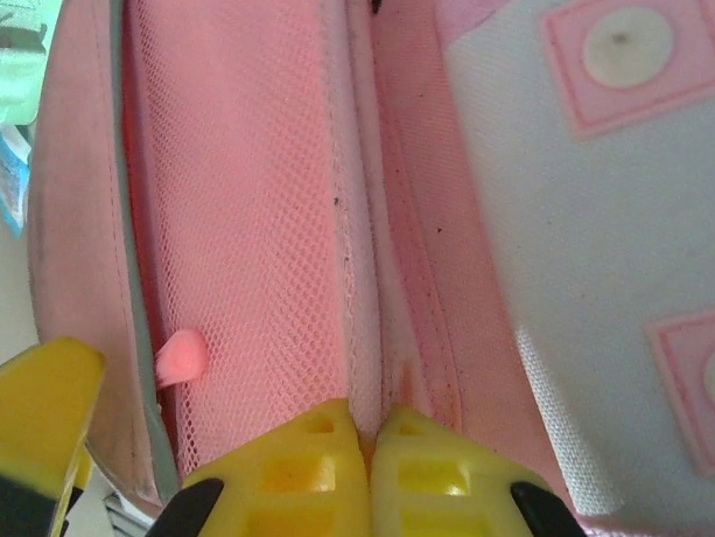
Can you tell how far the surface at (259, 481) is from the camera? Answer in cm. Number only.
6.5
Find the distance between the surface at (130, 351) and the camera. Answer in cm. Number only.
14.7
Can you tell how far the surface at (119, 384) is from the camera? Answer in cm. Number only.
14.6
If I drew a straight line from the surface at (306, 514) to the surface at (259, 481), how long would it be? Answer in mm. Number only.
9
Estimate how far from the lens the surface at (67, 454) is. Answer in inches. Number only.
4.5
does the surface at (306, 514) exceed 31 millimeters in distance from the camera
Yep
